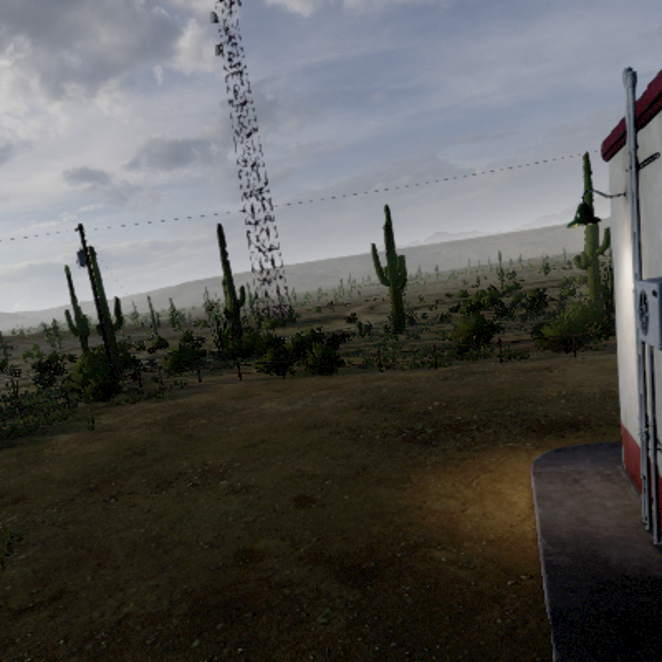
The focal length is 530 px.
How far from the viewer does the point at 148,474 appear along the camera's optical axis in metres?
12.0

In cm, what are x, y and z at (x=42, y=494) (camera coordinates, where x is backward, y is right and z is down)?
(-1154, -683, 385)

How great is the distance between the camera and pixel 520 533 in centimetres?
729

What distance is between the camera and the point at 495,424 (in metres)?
12.3

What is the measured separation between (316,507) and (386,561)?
89.6 inches

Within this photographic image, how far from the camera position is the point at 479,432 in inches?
469

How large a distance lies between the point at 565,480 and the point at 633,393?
1.79 metres

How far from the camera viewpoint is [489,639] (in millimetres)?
5112

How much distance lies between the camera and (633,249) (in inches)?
269

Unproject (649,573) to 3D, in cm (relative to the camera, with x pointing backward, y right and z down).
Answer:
(-594, 350, 271)

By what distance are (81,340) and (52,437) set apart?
100ft

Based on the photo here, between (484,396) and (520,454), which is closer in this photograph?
(520,454)

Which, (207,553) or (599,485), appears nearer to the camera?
(207,553)

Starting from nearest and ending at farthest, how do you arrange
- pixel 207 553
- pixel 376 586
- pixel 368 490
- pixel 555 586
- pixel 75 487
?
1. pixel 555 586
2. pixel 376 586
3. pixel 207 553
4. pixel 368 490
5. pixel 75 487

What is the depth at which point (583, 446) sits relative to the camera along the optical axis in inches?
403

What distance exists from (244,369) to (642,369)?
26295 mm

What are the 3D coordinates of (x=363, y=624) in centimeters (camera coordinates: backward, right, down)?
(-550, 35, 322)

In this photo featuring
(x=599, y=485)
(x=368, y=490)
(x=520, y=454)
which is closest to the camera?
(x=599, y=485)

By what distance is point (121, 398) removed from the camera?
25736 mm

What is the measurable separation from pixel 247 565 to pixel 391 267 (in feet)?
116

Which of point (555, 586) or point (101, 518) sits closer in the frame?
point (555, 586)

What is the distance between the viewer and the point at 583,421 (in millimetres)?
11849

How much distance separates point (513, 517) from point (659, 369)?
2837 millimetres
